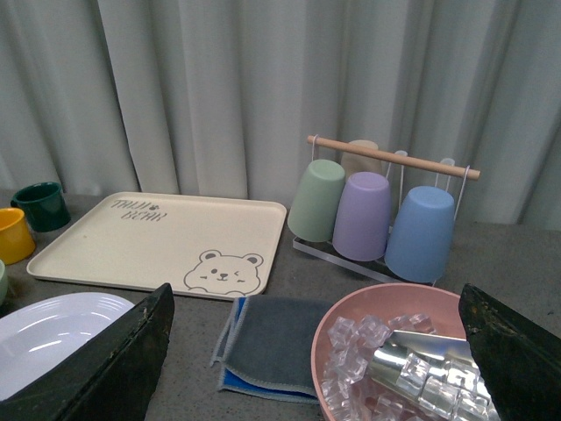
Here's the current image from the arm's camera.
**How far away does the grey cloth seen at x=264, y=346 sit from the point where this was shot?
a: 40.8 cm
b: 23.7 cm**
a

**How far left or right of the fingertips is the grey cloth seen at x=264, y=346?
a: right 2.8 cm
b: left 2.8 cm**
b

**To point my fingers straight at the grey cloth seen at x=264, y=346, up or down in my image?
a: up
b: down**
b

